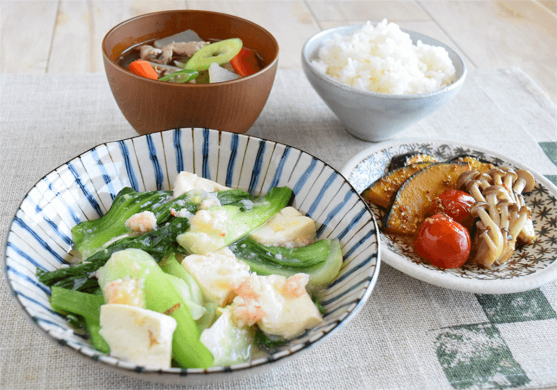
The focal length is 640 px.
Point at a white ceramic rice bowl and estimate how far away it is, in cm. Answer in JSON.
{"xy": [371, 103], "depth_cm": 43.1}
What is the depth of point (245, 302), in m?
0.308
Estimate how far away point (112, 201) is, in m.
0.375
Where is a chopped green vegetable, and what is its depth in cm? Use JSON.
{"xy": [100, 257], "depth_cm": 32.7}
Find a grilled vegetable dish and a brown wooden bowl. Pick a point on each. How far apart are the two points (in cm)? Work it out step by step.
Grilled vegetable dish: at (455, 208), depth ≈ 38.3 cm
Brown wooden bowl: at (189, 98), depth ≈ 39.4 cm
Gap in the image plane ≈ 17.4 cm
Depth gap = 39.4 − 38.3 = 1.1 cm
Total distance = √(gap in the image plane² + depth gap²) = √(17.4² + 1.1²) = 17.4 cm
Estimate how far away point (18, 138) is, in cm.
45.7
